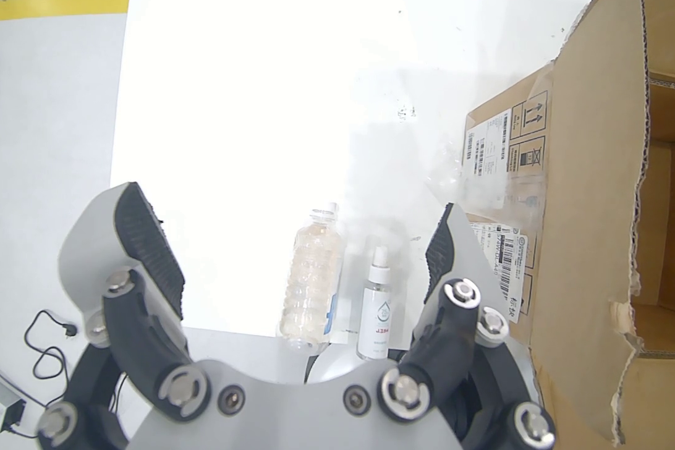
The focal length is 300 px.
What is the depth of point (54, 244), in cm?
106.3
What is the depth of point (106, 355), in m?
0.078
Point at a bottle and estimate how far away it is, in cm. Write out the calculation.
Pixel: (316, 267)
Edges: (290, 271), (338, 280)
Size in the image = √((338 - 290)² + (280 - 271)²) = 49 px
Physical size ≈ 6.1 cm
Depth = focal length · physical size / size in the image = 300 · 6.1 / 49 = 37.3 cm
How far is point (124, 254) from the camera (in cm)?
8.8
